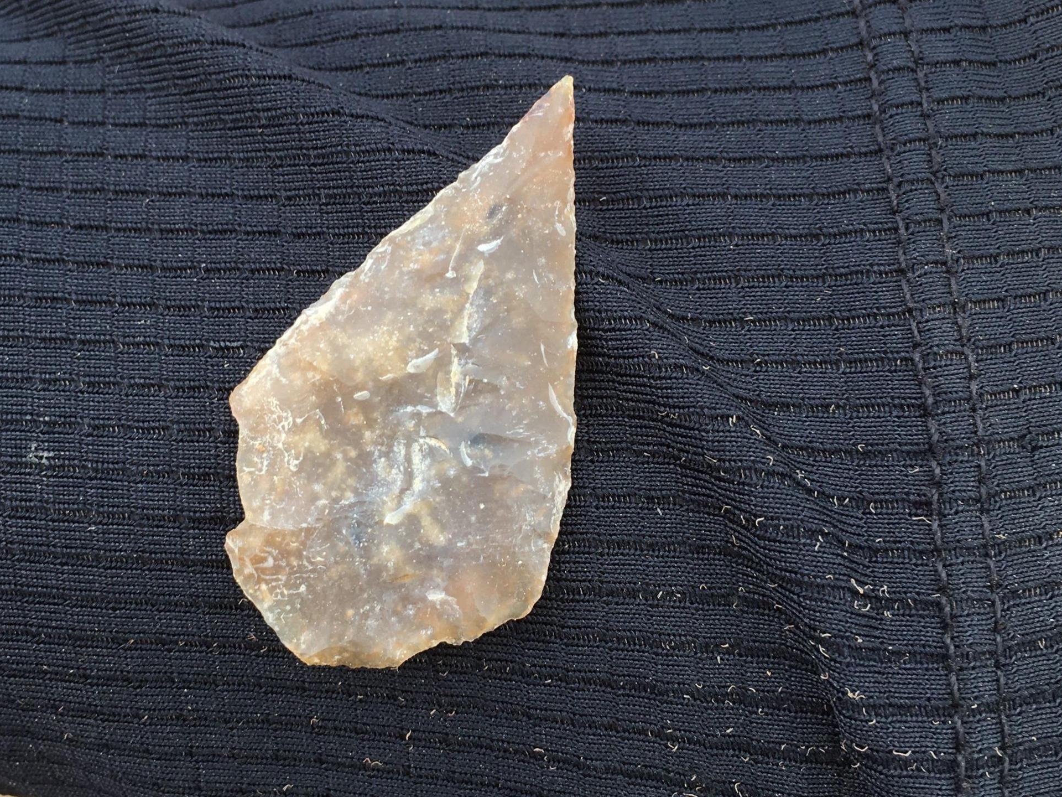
[INFO] real length of the tan stone (meters): 0.056
[INFO] the tan stone width estimate (meters): 0.029
[INFO] the tan stone depth (from camera) (meters): 0.099
